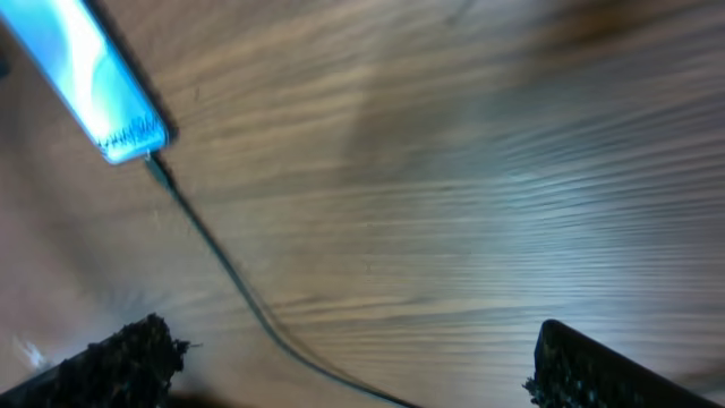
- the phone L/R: left
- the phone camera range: 19.9 centimeters
